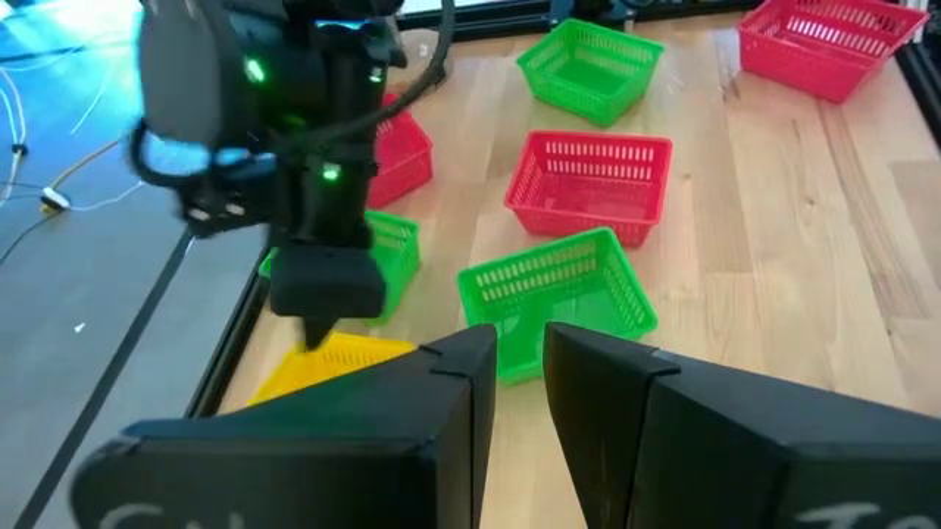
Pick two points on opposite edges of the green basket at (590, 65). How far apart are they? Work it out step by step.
Actual size ≈ 16.3 cm
Edge pixels: (536, 46), (645, 90)
Size in pixels = √((645 - 536)² + (90 - 46)²) = 118 px
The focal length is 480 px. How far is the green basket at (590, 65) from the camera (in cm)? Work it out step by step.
Depth = focal length · actual size / size in pixels = 480 · 16.3 / 118 = 66.3 cm
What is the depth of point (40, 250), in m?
2.14
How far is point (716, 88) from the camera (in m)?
0.62
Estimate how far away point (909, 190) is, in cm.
47.3
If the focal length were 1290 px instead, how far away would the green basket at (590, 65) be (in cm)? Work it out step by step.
Depth = focal length · actual size / size in pixels = 1290 · 16.3 / 118 = 178.2 cm
